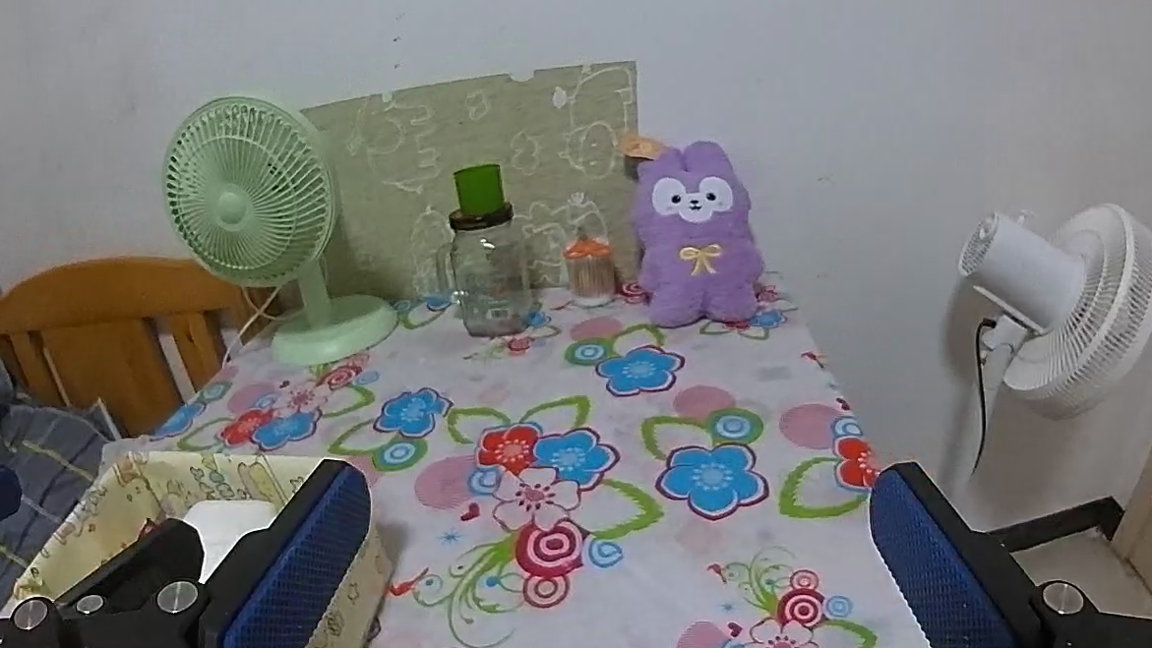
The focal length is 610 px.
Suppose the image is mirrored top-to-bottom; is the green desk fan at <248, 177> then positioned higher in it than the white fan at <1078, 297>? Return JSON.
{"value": "no"}
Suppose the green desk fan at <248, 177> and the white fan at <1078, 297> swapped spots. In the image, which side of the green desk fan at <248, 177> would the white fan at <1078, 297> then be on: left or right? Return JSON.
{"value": "left"}
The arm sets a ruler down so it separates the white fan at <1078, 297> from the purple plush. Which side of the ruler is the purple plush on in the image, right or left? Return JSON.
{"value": "left"}
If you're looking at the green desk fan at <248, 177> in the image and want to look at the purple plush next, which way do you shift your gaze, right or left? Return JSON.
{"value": "right"}
